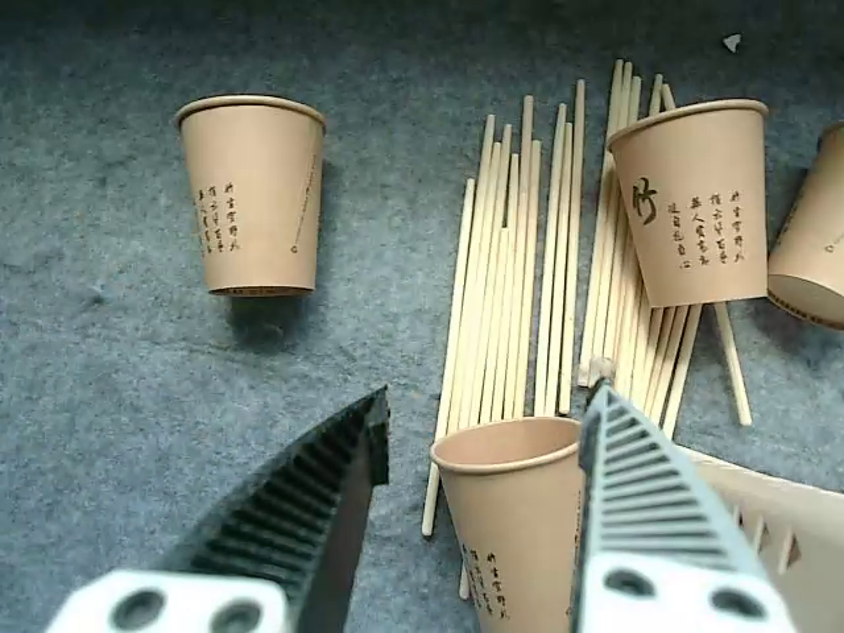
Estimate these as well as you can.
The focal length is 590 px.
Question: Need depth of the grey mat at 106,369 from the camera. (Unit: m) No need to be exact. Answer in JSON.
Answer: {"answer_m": 0.32}

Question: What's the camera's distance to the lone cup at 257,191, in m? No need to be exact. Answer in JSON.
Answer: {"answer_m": 0.28}

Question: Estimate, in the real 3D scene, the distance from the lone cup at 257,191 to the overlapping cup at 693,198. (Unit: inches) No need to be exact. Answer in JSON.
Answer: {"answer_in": 8}

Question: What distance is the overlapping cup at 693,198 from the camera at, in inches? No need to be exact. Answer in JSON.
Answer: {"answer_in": 11}

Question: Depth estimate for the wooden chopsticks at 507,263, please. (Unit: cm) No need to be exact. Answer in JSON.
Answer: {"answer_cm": 34}

